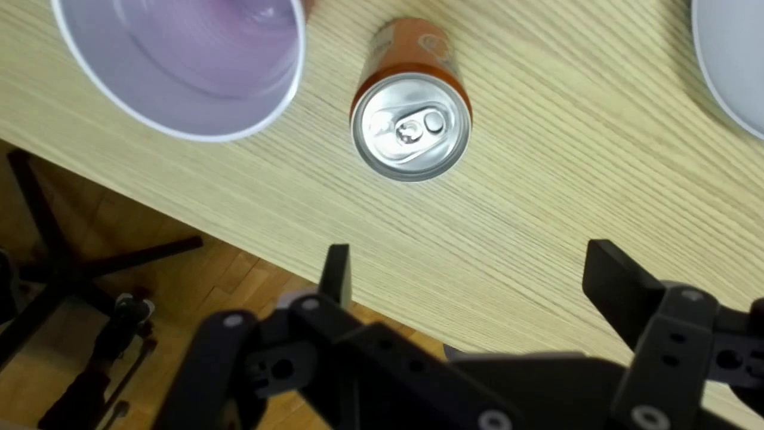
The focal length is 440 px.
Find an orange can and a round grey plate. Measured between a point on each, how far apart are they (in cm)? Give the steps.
Orange can: pixel (412, 108), depth ≈ 19.0 cm
Round grey plate: pixel (728, 20), depth ≈ 24.9 cm
Gap in the image plane ≈ 19.5 cm
Depth gap = 24.9 - 19.0 = 5.9 cm
Total distance = √(gap in the image plane² + depth gap²) = √(19.5² + 5.9²) = 20.4 cm
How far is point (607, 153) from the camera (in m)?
0.308
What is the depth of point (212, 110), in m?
0.199
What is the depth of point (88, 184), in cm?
122.9
